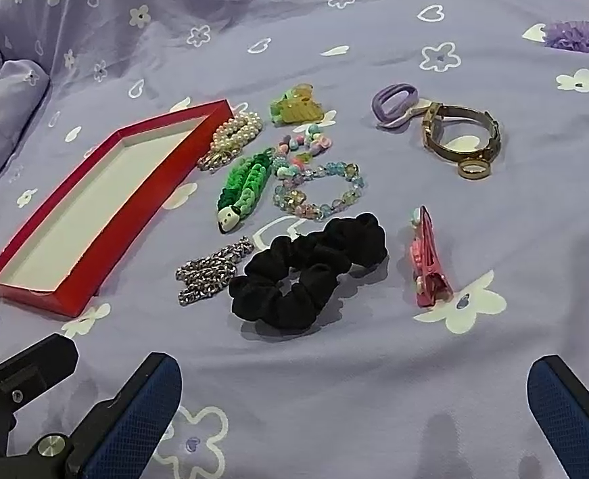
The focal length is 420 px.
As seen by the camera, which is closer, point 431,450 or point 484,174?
point 431,450

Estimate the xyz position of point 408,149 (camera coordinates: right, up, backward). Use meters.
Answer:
(0.086, 0.069, -0.304)

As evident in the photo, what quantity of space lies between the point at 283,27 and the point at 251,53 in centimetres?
6.8

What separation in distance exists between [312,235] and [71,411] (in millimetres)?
181

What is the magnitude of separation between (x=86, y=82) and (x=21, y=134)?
0.215 meters

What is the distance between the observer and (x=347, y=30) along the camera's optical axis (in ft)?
1.650

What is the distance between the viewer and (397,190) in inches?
10.82

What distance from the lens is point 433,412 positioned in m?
0.148

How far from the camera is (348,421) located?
0.159 metres

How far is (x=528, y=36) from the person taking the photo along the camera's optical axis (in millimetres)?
386

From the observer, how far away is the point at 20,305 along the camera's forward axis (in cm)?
34.0

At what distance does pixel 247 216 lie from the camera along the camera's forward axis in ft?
1.019

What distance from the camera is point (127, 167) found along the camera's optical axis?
0.495 meters

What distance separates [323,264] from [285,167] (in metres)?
0.148

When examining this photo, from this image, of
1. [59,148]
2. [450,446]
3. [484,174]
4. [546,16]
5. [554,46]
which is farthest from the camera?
[59,148]

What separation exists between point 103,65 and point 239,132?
502 millimetres

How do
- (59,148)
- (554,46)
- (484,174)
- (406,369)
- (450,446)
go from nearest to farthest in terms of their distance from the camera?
(450,446) < (406,369) < (484,174) < (554,46) < (59,148)

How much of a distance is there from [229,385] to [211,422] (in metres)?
0.020

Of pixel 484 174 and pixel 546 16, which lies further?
pixel 546 16

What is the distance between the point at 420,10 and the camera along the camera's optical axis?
18.92 inches

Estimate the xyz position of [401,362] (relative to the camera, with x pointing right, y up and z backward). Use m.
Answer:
(0.044, -0.052, -0.165)

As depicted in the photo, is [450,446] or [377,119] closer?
[450,446]

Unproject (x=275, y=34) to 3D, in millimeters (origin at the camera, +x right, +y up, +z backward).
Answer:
(-35, 302, -564)
